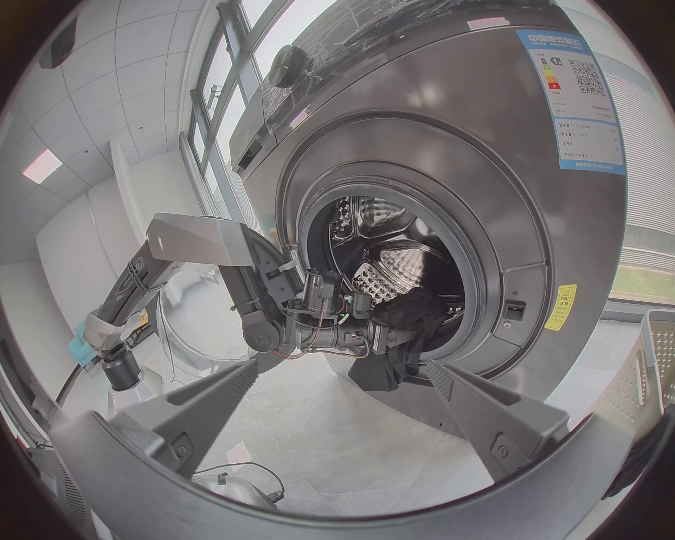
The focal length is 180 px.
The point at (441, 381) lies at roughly 3.1 in from the camera.
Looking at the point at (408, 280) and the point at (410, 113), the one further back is the point at (408, 280).
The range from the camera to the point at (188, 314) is 14.1 in.
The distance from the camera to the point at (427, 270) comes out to 20.3 in.
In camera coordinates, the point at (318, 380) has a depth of 25.9 in.
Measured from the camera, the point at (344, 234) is 23.8 in away.
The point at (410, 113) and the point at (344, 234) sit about 19.1 in from each other.
